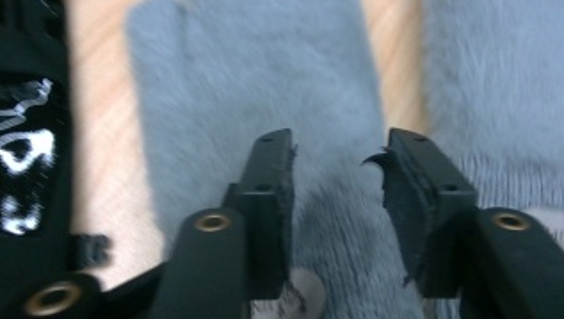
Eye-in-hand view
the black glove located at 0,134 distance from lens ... 0.152m
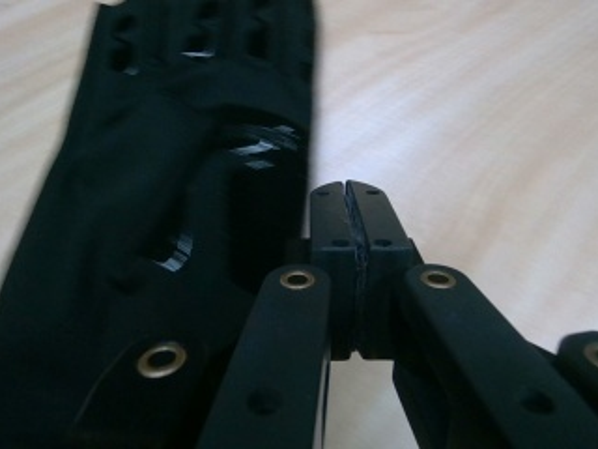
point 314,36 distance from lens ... 0.176m
